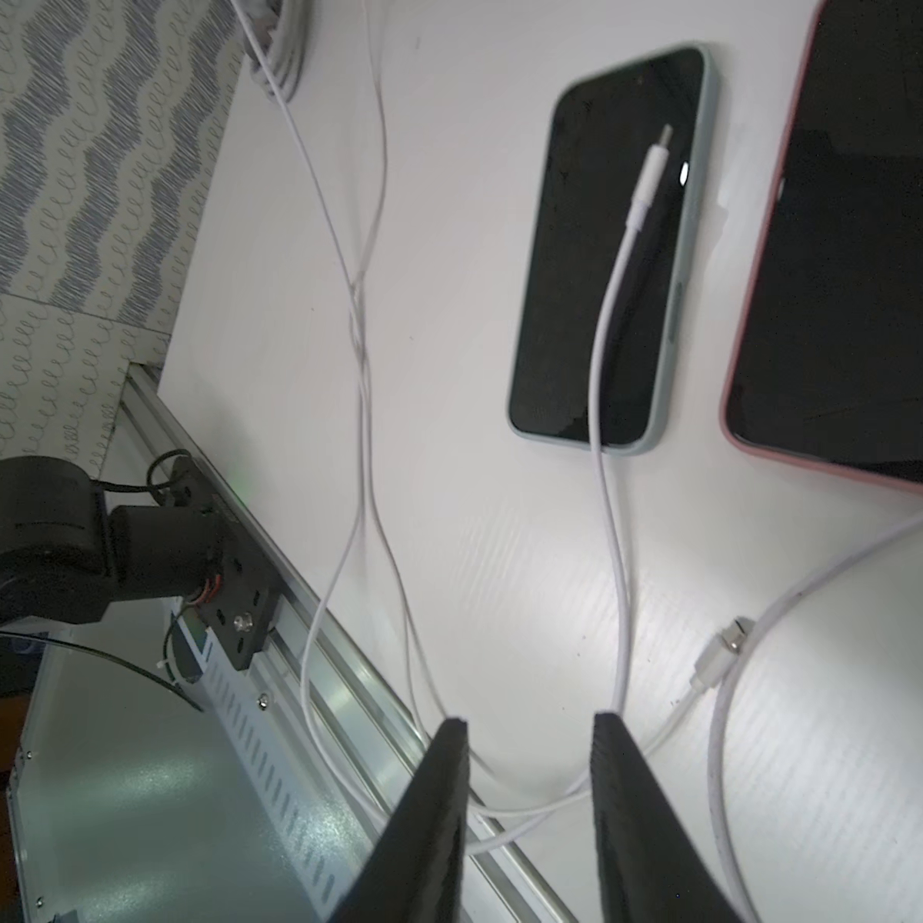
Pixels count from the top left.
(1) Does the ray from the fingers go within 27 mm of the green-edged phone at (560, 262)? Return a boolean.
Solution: False
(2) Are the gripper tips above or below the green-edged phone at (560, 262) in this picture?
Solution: Below
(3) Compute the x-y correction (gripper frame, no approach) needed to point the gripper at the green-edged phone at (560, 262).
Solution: Right: 13 mm and up: 56 mm
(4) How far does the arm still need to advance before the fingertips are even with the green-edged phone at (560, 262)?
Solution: 175 mm
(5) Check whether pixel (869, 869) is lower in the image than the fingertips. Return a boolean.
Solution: True
